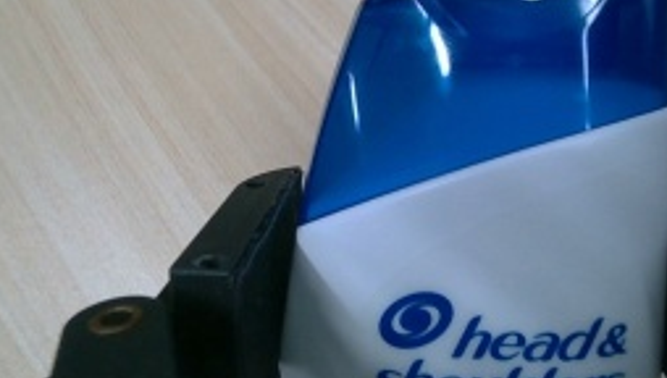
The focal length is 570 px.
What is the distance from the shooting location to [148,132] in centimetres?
18.7

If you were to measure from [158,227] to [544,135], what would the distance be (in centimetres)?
13.1

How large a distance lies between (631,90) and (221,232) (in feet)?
0.193

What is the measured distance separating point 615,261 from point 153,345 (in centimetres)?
5.9

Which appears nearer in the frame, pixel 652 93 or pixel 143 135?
pixel 652 93

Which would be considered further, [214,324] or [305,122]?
[305,122]

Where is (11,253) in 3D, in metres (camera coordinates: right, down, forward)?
(-0.095, 0.019, 0.183)

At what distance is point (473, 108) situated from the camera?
0.076m

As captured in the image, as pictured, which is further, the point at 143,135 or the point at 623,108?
the point at 143,135

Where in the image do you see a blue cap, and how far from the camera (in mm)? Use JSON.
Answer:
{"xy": [505, 59], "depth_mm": 75}

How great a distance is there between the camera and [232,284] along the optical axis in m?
0.070

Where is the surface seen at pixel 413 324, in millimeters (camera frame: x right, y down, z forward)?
(11, 19, 78)

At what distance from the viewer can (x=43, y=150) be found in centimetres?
19.2

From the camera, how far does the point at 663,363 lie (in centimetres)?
8.2

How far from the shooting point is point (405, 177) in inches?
3.11

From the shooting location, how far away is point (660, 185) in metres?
0.075

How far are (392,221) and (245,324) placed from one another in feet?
0.077

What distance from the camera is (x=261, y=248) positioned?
0.078 metres

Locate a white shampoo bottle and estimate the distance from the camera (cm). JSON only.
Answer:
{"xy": [479, 284], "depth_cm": 7.6}
